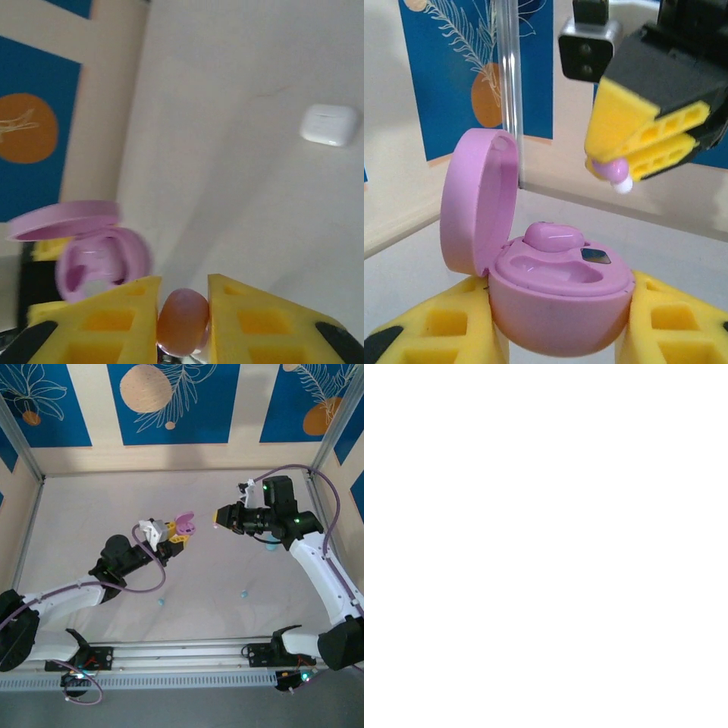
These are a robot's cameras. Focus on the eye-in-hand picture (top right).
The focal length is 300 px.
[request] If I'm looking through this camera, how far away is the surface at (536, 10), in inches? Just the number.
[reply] 28
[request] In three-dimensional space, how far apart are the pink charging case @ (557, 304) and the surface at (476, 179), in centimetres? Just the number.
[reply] 3
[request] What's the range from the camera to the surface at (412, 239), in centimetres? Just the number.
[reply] 60
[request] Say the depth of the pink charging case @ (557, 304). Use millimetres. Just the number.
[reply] 62
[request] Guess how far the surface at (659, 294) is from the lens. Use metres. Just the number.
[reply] 0.07
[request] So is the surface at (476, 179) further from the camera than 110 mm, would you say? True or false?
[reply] false
